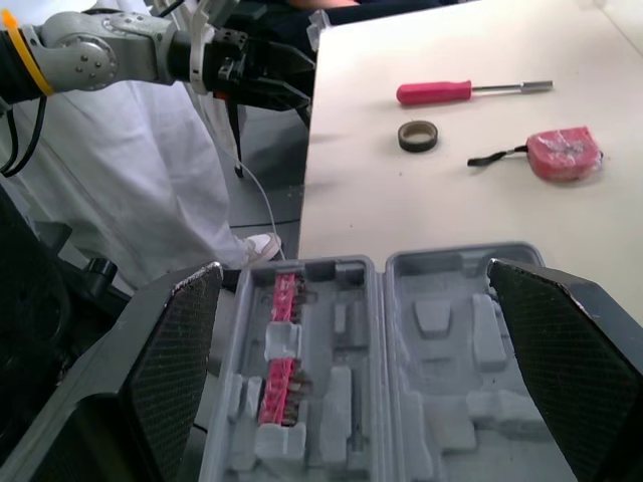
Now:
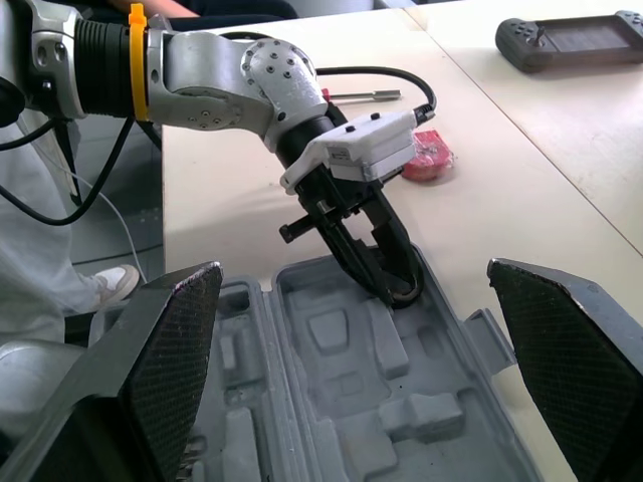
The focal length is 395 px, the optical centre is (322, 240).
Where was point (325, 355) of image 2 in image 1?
[424, 338]
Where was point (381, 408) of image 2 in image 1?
[469, 395]
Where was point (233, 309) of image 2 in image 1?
[350, 284]
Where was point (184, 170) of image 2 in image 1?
[325, 155]
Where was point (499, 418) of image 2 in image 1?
hidden
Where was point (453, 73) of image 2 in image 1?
[627, 59]
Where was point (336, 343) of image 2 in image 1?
[437, 329]
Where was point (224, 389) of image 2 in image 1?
[332, 348]
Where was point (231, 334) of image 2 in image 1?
[345, 304]
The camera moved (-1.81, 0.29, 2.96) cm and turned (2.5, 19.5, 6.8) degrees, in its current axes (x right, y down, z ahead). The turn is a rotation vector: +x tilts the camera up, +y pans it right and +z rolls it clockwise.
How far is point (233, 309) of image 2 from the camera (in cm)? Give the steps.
In image 1: (350, 284)
Lens distortion: small
Without the rotation = (350, 284) rotated by (-2.5, -19.5, -6.8) degrees = (219, 308)
Parallax in x = 219 - 233 = -14 px
Pixels from centre = 219 - 322 = -103 px
Depth = (focal length * move right - pixels from centre * move ahead) / parallax = (395 * (-1.81) - (-103) * 2.96) / (-14) = (-714.95 - (-304.88)) / (-14) = -410.07 / (-14) = 29.3 cm
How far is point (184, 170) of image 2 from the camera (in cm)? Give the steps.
In image 1: (325, 155)
Lens distortion: small
Without the rotation = (325, 155) rotated by (-2.5, -19.5, -6.8) degrees = (176, 177)
Parallax in x = 176 - 184 = -8 px, too small to triangulate
Depth by eye ≈ 41.3 cm
